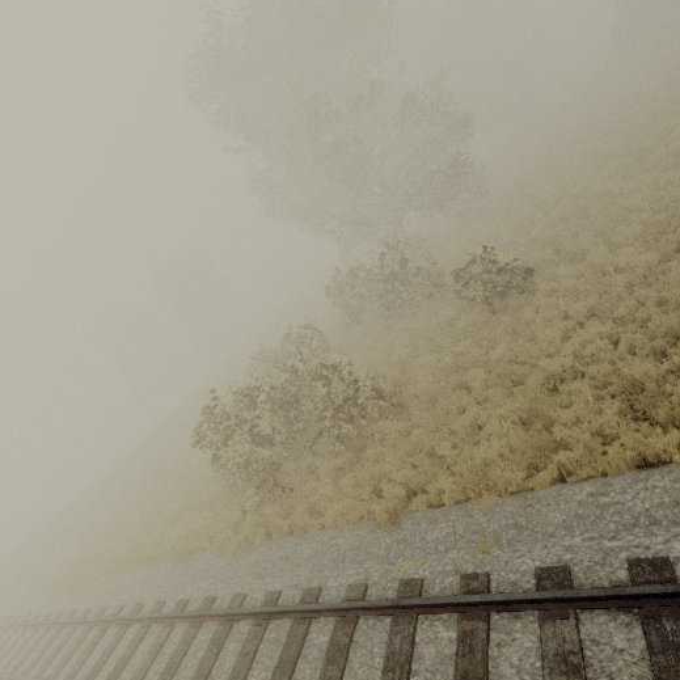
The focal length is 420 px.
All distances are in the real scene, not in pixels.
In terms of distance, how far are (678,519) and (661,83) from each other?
2776 centimetres

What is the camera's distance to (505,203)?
2295cm

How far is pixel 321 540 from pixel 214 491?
687 cm

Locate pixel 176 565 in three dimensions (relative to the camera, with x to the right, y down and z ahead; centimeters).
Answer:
(-472, 650, 1152)

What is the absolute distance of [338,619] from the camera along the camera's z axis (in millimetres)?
6449

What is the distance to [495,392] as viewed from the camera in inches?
384

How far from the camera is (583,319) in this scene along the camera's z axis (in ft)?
35.0

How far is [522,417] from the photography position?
341 inches

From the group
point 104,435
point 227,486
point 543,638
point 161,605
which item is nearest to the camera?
point 543,638

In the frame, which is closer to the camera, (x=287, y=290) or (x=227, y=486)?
(x=227, y=486)

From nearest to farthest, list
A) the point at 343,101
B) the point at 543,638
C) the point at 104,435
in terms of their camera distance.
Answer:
the point at 543,638, the point at 343,101, the point at 104,435

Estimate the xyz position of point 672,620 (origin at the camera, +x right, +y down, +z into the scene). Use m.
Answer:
(3.32, 2.81, 4.15)

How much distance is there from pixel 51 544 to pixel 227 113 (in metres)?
25.7

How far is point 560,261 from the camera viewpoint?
1314cm

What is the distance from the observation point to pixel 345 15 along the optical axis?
22.7 meters

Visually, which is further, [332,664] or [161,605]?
[161,605]

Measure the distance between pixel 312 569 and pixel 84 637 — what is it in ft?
25.7

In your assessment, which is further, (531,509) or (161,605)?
(161,605)

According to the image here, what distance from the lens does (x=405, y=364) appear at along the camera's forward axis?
534 inches
